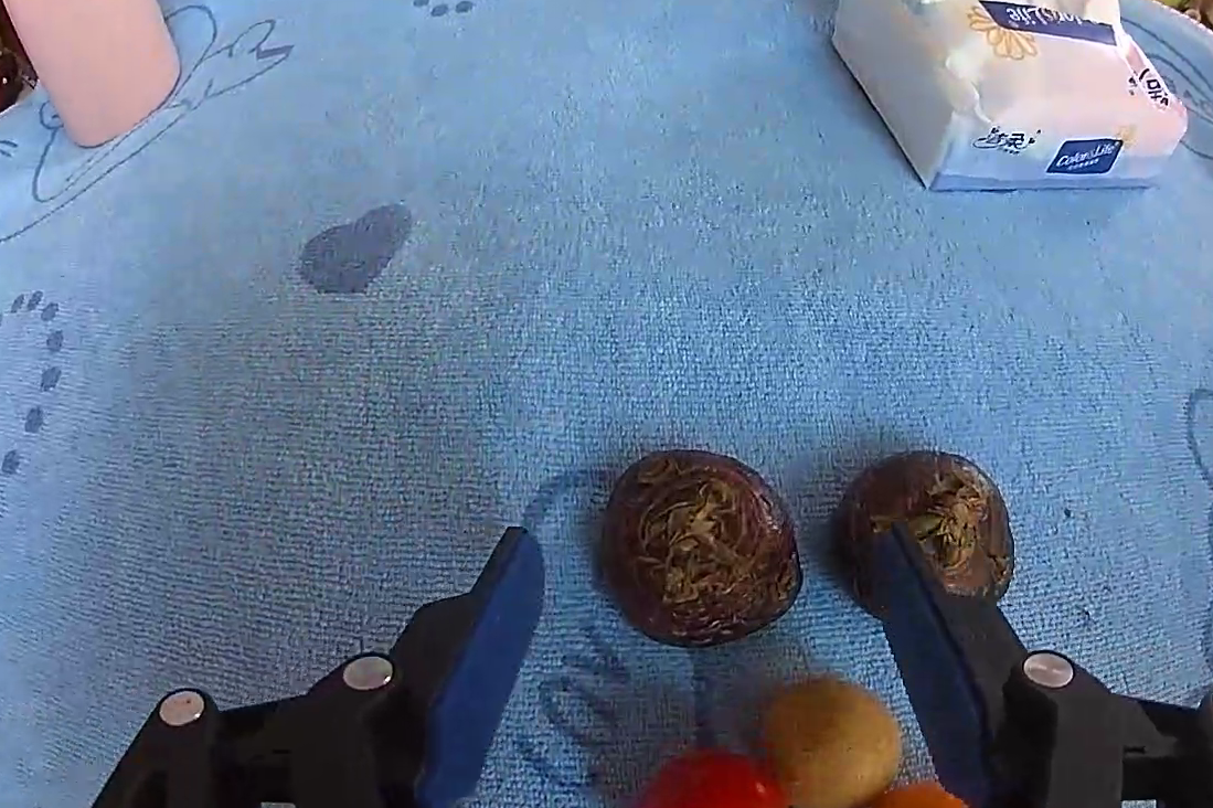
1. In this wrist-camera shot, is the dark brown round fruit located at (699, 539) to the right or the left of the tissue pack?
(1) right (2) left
2
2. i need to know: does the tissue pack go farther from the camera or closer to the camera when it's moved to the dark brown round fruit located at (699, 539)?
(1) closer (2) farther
1
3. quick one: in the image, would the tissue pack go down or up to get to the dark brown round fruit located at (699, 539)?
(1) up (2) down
2
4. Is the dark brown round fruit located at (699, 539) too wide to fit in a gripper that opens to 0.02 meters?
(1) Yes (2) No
1
